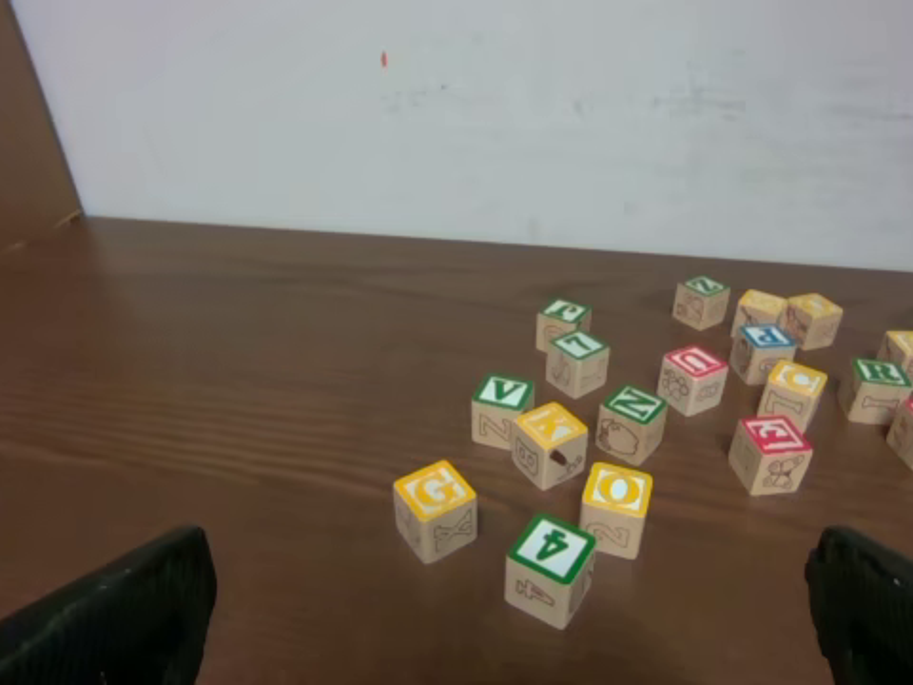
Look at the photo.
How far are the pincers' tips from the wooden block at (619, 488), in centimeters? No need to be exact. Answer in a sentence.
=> The Euclidean distance from the gripper fingertips to the wooden block at (619, 488) is 21 cm.
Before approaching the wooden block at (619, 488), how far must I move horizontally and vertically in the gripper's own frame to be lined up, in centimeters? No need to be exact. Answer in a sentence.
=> Aligning the claw with the wooden block at (619, 488) in gripper coordinates takes 5 cm to the right and 12 cm down.
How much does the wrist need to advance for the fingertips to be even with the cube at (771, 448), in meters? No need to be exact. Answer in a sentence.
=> The along-axis distance from the fingertips to the cube at (771, 448) works out to 0.19 m.
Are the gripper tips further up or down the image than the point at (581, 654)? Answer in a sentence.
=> In the image, the gripper tips appear further up.
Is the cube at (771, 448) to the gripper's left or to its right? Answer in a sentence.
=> The cube at (771, 448) lies to the gripper's right.
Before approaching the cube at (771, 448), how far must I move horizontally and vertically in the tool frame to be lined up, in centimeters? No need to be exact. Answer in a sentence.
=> The alignment correction needed for the cube at (771, 448) in the gripper's frame is 14 cm to the right and 12 cm down.
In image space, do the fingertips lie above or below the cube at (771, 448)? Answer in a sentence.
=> In the shot, the fingertips are below the cube at (771, 448).
